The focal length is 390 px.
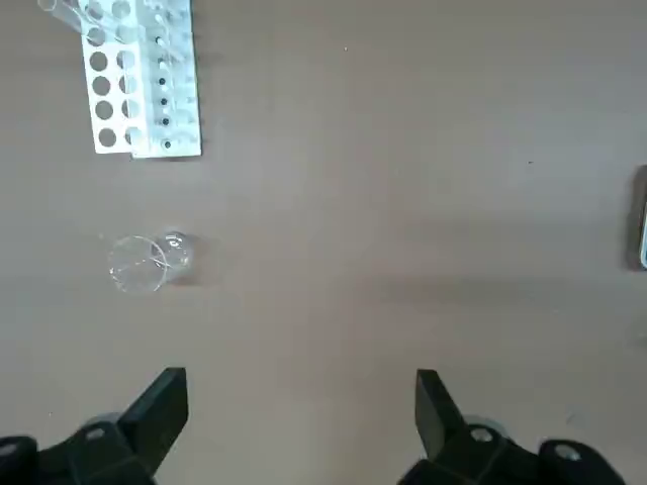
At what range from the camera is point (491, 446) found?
0.298 ft

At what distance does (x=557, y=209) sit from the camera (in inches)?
21.83

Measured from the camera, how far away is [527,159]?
0.547 metres

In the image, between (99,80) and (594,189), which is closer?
(99,80)

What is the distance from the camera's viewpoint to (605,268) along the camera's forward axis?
56.3 centimetres

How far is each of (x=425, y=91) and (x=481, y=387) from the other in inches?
17.63

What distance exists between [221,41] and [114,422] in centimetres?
56.4

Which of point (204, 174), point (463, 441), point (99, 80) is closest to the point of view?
point (463, 441)

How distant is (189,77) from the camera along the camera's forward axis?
55.0cm

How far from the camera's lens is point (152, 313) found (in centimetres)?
61.3

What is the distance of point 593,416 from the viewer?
59.6 cm

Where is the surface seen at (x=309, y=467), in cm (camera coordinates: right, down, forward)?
(-2.5, 35.9, 63.7)

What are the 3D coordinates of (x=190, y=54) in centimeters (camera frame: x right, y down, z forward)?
(-18.9, -27.2, 54.6)

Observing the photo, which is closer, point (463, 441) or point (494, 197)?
point (463, 441)

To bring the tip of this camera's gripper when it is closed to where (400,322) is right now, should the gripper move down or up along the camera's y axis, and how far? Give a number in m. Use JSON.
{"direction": "down", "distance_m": 0.062}

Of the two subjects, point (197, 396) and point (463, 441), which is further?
point (197, 396)

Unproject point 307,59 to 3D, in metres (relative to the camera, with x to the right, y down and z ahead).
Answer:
(-0.024, -0.263, 0.544)

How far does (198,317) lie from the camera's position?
1.999ft

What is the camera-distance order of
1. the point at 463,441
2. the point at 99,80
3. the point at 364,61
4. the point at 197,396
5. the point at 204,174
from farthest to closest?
the point at 197,396 → the point at 204,174 → the point at 364,61 → the point at 99,80 → the point at 463,441

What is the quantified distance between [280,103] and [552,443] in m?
0.539

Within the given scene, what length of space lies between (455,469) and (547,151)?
572mm

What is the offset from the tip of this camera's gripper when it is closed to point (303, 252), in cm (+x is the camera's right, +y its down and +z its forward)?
(-2.3, -4.5, 42.8)

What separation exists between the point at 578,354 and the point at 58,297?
2.657 ft

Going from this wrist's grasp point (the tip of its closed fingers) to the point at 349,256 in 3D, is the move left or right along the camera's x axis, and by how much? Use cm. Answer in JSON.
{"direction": "right", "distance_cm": 4.4}

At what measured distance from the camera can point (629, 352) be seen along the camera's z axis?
57.9 cm

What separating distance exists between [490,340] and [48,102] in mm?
747

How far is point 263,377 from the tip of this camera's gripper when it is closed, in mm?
495
